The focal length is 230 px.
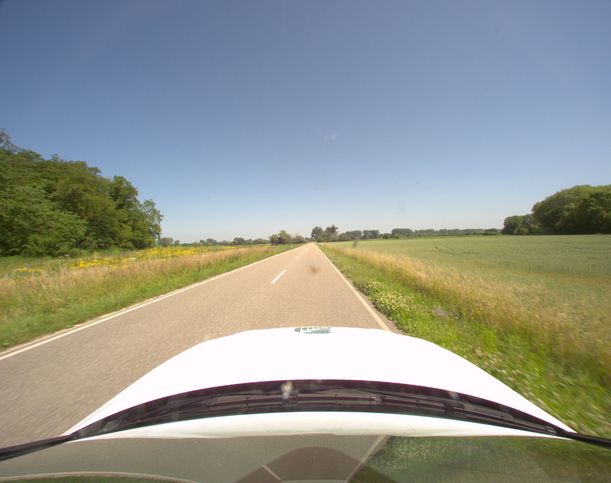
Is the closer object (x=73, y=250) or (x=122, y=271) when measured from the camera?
(x=122, y=271)

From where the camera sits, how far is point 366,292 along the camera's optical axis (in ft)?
21.7

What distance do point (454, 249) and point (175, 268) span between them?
33.3 meters

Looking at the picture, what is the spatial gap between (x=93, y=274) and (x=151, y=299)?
15.8 feet

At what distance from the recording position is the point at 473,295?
15.3ft

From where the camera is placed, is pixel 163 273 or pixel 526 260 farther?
pixel 526 260

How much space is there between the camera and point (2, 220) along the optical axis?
2857 centimetres

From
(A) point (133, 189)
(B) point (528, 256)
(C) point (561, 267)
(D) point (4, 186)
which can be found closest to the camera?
(C) point (561, 267)

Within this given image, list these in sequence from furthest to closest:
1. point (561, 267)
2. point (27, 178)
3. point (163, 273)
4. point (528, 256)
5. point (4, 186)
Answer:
1. point (27, 178)
2. point (4, 186)
3. point (528, 256)
4. point (561, 267)
5. point (163, 273)

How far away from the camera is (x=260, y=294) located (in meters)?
6.81

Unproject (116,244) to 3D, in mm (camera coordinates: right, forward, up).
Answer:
(-48277, 57199, -1095)

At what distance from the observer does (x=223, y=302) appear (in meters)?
5.87

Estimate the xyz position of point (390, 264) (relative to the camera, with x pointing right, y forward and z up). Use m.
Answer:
(3.64, 10.38, -1.07)

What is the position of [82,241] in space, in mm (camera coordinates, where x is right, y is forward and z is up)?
(-43696, 44038, -265)

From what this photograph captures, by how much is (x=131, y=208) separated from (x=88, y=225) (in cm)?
1373

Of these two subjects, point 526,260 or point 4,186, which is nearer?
point 526,260

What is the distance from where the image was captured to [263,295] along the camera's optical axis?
6.66m

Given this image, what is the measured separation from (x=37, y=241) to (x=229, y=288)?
1675 inches

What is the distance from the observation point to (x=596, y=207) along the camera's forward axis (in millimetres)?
69945

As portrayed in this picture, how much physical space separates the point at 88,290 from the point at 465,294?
11906 mm

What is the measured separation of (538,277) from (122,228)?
2953 inches

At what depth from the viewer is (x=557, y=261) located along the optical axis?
51.3 feet

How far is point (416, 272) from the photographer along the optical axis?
7160mm
